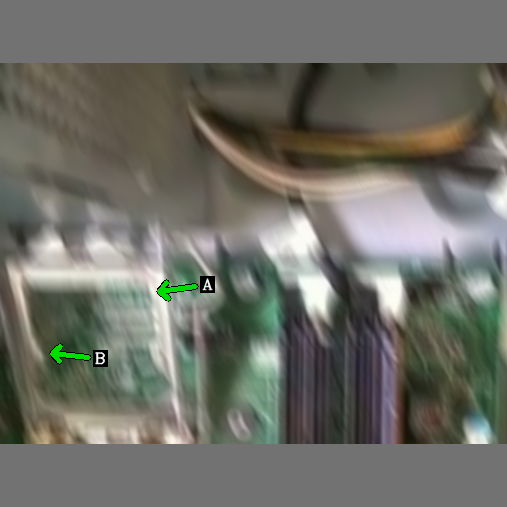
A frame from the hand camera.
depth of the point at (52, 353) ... 21.5 centimetres
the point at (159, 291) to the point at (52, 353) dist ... 4.8 centimetres
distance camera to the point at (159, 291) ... 18.9 centimetres
